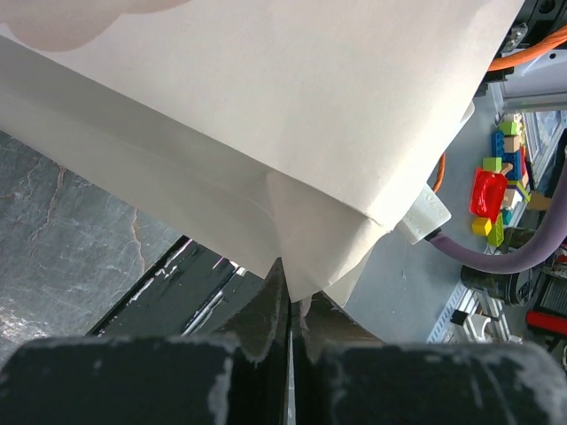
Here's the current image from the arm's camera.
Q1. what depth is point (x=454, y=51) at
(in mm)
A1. 88

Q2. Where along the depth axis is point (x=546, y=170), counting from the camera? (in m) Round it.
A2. 1.00

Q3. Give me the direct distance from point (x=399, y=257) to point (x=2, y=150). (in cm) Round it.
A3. 50

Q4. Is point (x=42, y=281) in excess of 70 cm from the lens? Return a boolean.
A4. False

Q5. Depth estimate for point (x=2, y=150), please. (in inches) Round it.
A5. 10

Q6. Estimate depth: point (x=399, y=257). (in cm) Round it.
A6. 58

